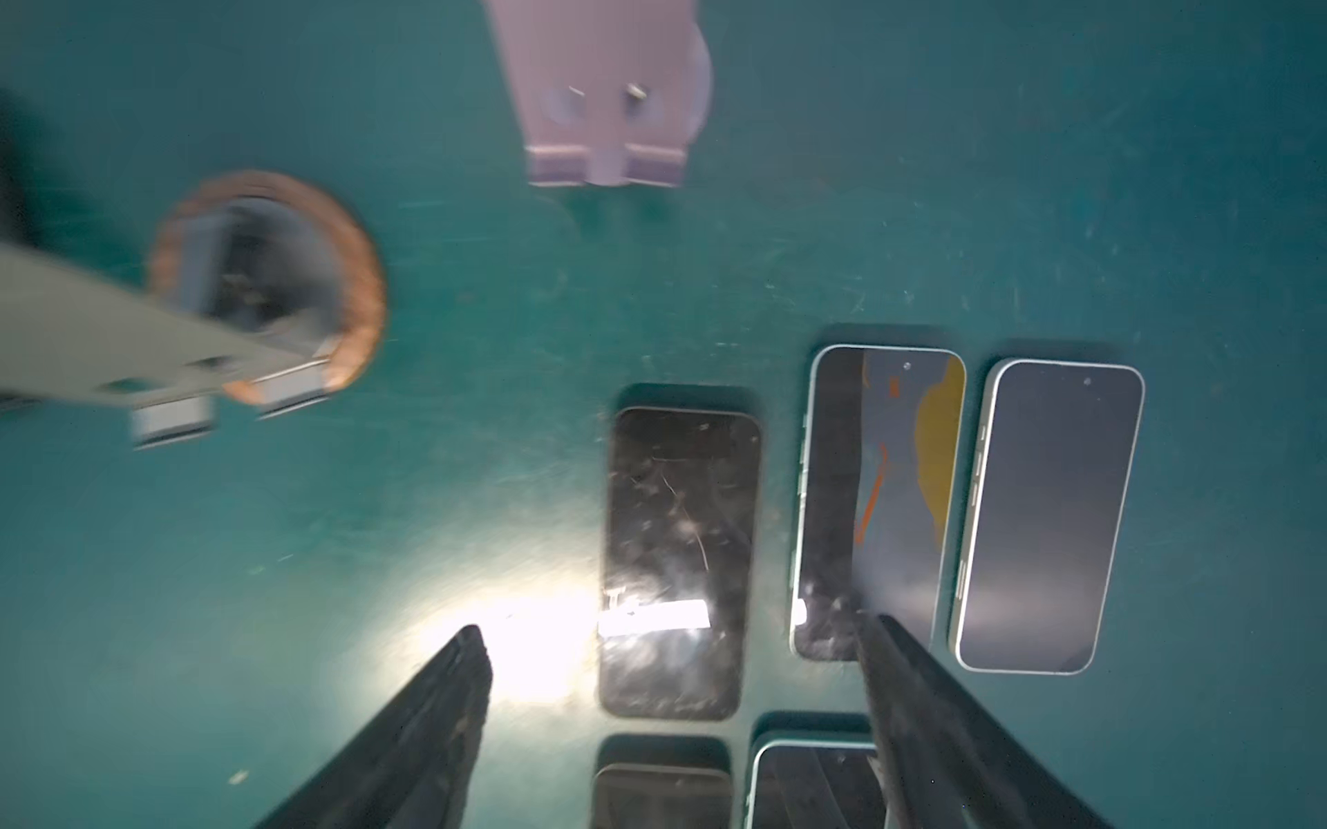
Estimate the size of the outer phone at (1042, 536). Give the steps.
Real size ≈ 15.0 cm
Endpoints: (1021, 672), (1069, 362)
Size in the image = √((1069 − 1021)² + (672 − 362)²) = 314 px
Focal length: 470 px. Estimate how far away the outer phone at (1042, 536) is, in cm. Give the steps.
Distance = focal length × real size ÷ size in the image = 470 × 15.0 ÷ 314 = 22.5 cm
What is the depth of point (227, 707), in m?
0.228
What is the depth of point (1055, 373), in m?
0.219
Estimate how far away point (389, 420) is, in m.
0.215
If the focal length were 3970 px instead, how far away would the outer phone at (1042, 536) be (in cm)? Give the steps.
Distance = focal length × real size ÷ size in the image = 3970 × 15.0 ÷ 314 = 189.6 cm
